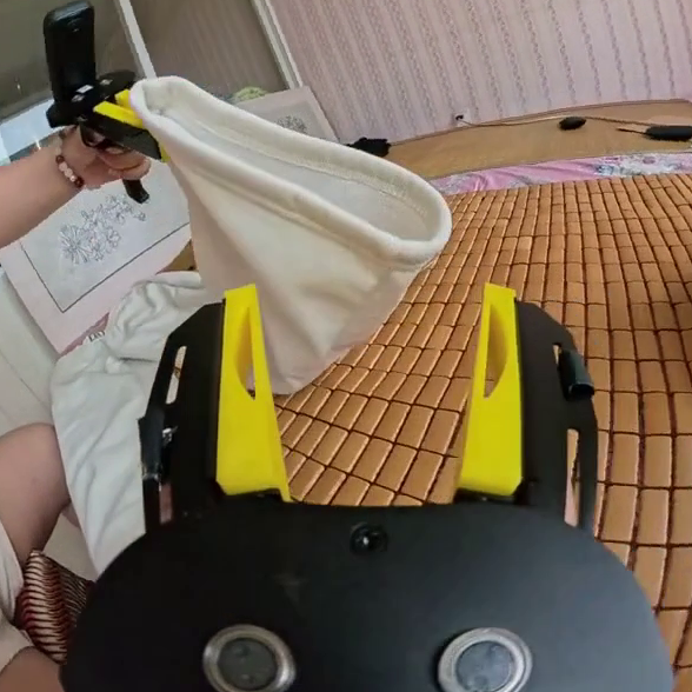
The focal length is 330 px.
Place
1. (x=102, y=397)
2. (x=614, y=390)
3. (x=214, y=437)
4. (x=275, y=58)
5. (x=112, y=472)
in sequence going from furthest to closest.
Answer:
(x=275, y=58) → (x=102, y=397) → (x=112, y=472) → (x=614, y=390) → (x=214, y=437)

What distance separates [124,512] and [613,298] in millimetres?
563

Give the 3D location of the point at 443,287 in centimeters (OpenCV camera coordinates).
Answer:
(12.4, -7.3, 40.8)

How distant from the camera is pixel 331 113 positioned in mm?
1696

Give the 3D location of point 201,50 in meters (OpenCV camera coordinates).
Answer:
(-1.135, -2.091, 1.667)

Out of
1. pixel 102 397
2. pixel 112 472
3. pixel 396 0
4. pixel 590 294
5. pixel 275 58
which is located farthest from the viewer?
pixel 275 58

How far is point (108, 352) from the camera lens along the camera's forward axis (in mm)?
642

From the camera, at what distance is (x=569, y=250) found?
351 mm

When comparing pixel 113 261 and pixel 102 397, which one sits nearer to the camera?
pixel 102 397

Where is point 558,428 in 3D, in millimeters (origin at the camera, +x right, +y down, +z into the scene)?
(49, 21, 68)

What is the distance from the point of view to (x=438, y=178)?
2.636 feet

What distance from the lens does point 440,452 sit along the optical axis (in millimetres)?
245

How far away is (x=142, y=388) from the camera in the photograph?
47.0cm

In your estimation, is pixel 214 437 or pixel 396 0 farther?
pixel 396 0

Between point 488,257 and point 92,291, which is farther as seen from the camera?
point 92,291

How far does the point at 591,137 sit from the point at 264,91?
1767 millimetres

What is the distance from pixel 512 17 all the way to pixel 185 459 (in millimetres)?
1821

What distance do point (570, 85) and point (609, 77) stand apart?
0.196m

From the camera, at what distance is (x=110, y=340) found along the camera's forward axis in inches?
27.47

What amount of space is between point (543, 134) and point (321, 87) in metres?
1.438

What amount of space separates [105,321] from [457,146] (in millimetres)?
1417

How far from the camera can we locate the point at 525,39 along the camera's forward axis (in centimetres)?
91.0

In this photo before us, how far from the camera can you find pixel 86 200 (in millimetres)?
942
